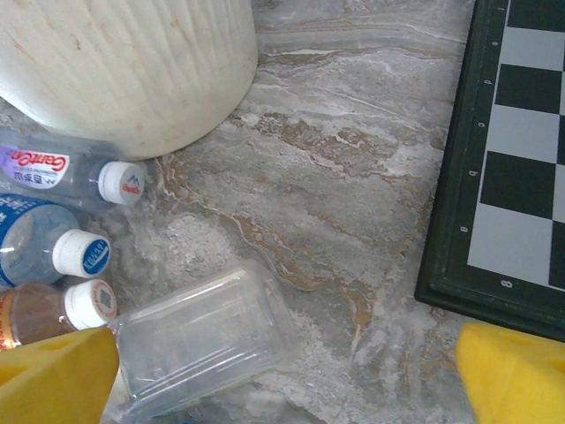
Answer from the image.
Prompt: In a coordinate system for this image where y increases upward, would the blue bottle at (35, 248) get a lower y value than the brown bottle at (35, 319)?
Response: No.

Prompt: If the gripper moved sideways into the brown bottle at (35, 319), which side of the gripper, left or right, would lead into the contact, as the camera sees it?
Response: Left.

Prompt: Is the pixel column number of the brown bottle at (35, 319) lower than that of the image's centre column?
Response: Yes.

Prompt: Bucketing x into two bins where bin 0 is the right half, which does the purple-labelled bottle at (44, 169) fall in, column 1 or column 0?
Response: Column 1.

